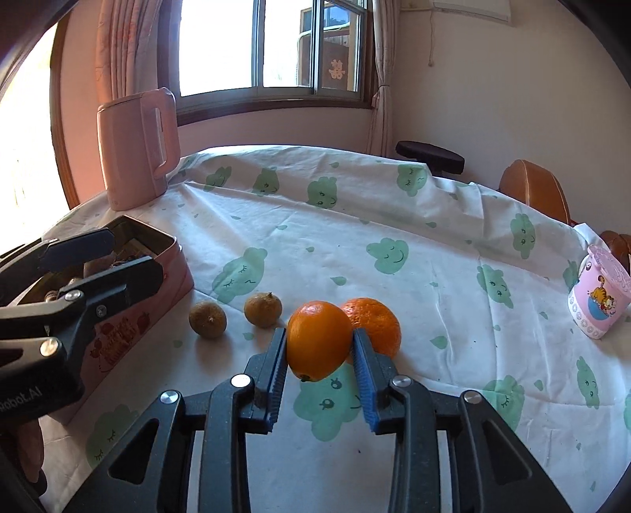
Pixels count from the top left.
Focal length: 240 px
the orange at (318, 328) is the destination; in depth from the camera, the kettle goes closer
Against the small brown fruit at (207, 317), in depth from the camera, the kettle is farther.
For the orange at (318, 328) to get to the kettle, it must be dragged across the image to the left.
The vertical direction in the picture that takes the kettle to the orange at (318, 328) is down.
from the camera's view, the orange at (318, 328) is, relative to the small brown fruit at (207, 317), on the right.
